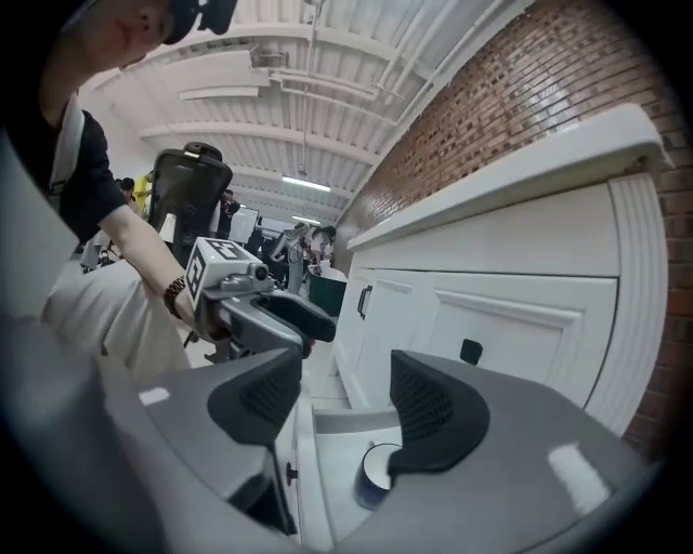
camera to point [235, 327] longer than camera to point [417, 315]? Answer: No
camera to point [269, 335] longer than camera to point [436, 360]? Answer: Yes
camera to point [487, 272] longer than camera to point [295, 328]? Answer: Yes
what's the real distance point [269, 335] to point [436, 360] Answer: 118 millimeters
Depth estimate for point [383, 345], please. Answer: 421 millimeters
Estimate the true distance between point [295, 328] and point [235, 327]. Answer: 61 millimeters
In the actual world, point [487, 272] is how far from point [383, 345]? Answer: 323 millimeters
